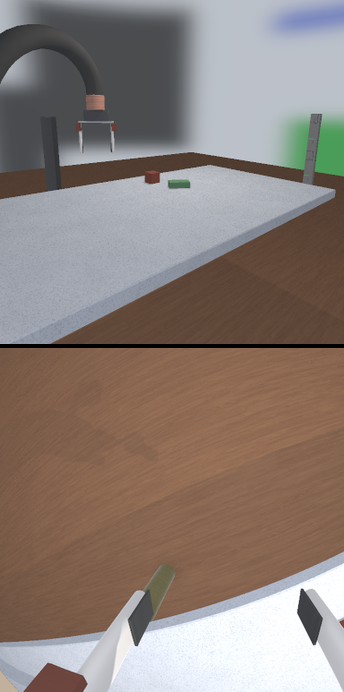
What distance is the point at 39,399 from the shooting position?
3.543ft

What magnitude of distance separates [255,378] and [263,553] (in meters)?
0.825

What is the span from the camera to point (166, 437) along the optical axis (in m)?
0.944

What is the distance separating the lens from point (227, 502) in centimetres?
93.6

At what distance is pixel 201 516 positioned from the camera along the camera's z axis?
0.976m

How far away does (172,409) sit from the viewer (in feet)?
2.989

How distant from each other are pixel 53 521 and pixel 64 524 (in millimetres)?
92

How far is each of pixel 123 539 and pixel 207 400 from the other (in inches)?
30.69

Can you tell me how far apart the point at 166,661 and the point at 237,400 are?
970mm

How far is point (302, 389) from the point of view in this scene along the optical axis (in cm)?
74.2

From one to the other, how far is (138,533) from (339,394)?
1.218 metres

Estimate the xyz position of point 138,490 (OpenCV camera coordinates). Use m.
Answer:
(-0.160, -0.139, 1.025)

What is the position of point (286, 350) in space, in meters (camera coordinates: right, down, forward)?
(0.499, -0.828, 0.714)

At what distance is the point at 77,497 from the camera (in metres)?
1.119

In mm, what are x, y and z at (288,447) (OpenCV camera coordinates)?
(502, -326, 819)

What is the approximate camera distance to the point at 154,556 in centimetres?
107.4

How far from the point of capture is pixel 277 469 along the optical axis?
852 millimetres
